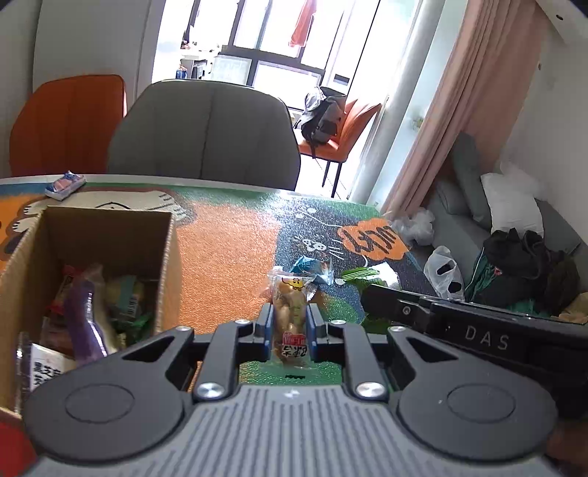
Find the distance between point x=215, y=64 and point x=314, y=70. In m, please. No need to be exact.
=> Looks like 1.13 m.
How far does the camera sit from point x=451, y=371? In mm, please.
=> It's 61 mm away.
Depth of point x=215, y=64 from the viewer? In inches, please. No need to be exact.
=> Roughly 97 in from the viewpoint.
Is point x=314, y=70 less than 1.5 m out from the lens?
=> no
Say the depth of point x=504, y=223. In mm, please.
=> Roughly 1416 mm.
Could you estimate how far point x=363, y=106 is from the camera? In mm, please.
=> 1743 mm from the camera.
